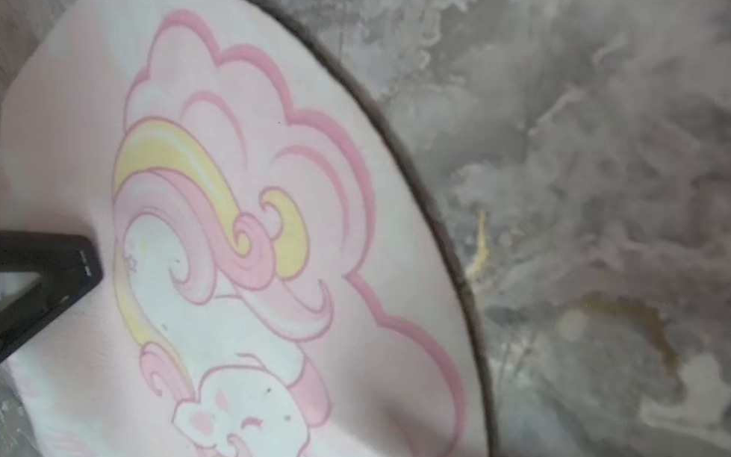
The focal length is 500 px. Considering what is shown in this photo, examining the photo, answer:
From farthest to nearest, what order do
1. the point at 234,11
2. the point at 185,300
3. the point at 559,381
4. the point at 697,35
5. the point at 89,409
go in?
the point at 89,409 > the point at 185,300 > the point at 234,11 > the point at 559,381 > the point at 697,35

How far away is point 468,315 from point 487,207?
1.9 centimetres

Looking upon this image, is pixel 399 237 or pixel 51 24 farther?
pixel 51 24

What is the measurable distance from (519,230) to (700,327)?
0.092 feet

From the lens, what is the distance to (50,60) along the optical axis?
154 millimetres

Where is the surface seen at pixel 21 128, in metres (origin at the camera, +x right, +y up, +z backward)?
(-0.115, 0.031, -0.176)

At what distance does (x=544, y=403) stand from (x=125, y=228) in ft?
0.406

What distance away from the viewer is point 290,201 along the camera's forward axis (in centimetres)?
10.8

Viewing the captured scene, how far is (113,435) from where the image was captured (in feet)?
0.628

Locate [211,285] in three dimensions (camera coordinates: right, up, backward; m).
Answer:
(-0.039, -0.014, -0.131)

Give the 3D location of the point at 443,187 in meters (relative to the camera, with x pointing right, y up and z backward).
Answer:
(0.013, 0.006, -0.086)

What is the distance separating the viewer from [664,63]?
63 mm

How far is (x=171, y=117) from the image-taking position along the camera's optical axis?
0.410 feet

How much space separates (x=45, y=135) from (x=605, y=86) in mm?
167

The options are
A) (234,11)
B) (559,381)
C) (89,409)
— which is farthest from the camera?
(89,409)

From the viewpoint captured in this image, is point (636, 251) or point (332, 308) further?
point (332, 308)

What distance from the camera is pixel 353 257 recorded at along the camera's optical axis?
0.101 metres

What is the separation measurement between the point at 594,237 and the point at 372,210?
40mm

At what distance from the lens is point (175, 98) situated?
0.401 ft

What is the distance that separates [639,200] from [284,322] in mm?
79

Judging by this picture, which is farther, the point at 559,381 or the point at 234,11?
the point at 234,11

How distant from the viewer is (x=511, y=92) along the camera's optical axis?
0.249 feet

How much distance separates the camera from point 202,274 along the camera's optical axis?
0.435 feet
